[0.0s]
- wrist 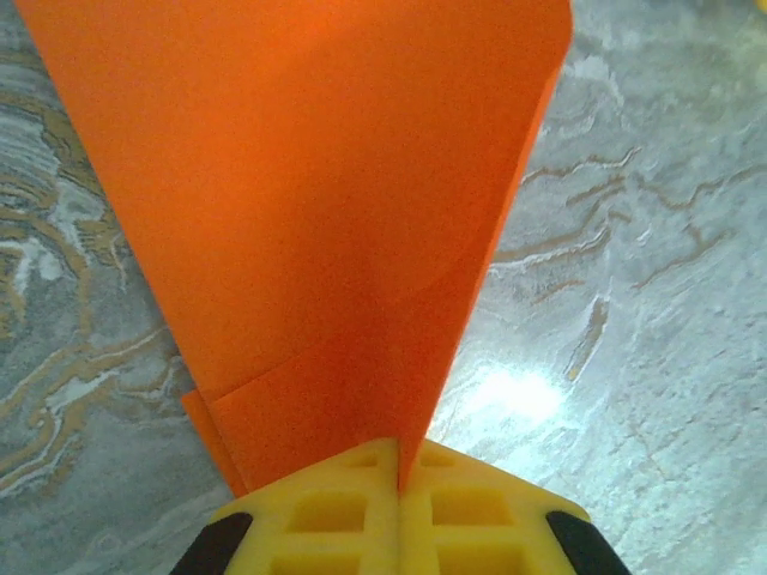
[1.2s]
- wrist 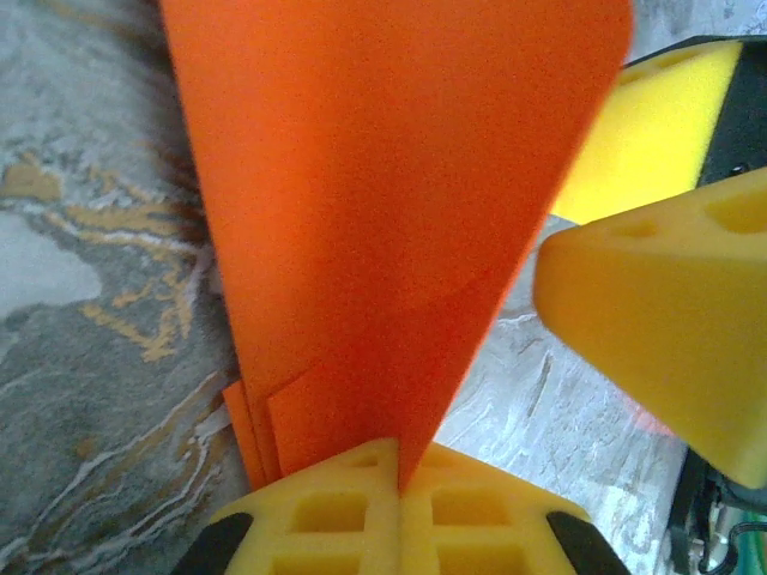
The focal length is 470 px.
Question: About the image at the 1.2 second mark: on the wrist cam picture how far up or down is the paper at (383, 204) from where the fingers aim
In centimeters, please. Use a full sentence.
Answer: In the eye-in-hand camera, the up/down gap between the gripper's aim and the paper at (383, 204) is 5.1 cm up.

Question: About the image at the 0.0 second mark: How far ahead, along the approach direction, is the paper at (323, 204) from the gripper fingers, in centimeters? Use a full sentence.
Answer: Counting only the direction the gripper points, the paper at (323, 204) is ahead of the jaw tips by 2.2 cm.

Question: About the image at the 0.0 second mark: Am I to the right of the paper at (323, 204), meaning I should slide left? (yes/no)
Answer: Yes

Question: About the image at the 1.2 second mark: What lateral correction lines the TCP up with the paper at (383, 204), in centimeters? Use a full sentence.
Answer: Relative to the jaws, the side-to-side position of the paper at (383, 204) is 0.2 cm to the left.

